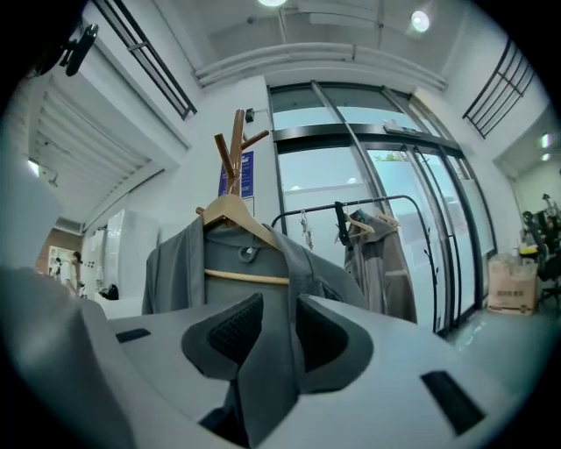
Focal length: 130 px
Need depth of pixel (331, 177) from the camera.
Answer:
About 52.2 inches.
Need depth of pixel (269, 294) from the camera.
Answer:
About 7.3 inches.
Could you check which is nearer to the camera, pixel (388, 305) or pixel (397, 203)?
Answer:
Pixel (388, 305).
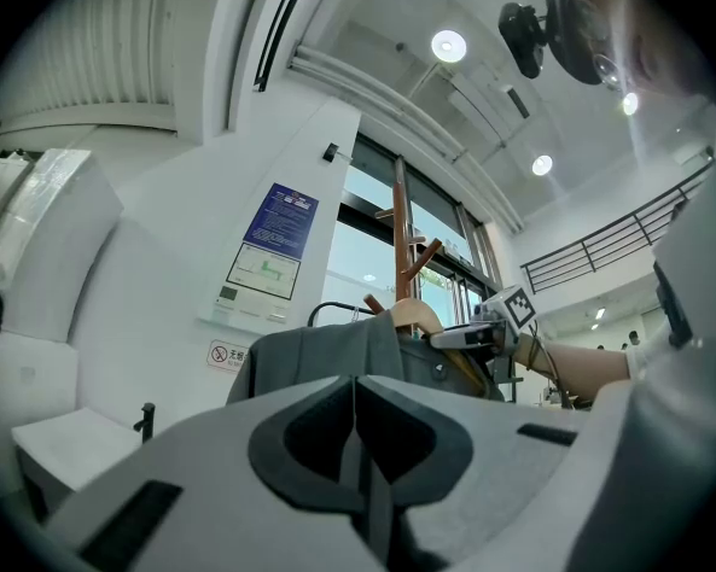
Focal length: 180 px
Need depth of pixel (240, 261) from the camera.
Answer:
About 29.2 inches.
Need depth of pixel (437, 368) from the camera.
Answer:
About 10.7 inches.
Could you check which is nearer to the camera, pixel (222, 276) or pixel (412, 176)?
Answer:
Pixel (222, 276).
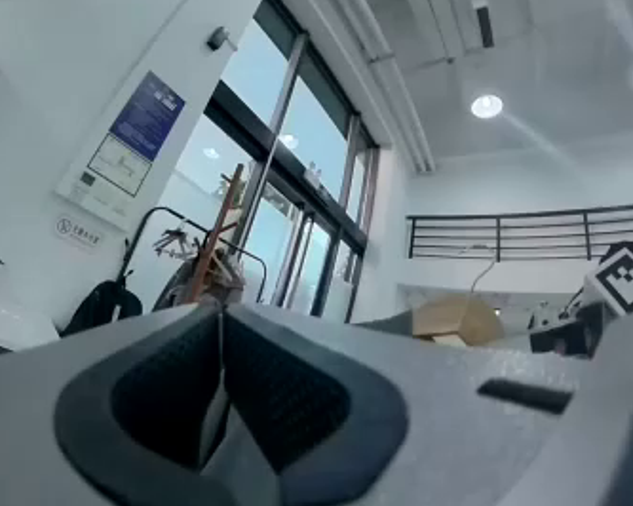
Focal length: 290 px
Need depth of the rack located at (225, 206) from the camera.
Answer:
About 42.8 inches.
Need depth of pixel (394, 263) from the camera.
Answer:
About 223.1 inches.
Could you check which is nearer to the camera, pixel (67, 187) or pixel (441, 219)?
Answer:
Pixel (67, 187).
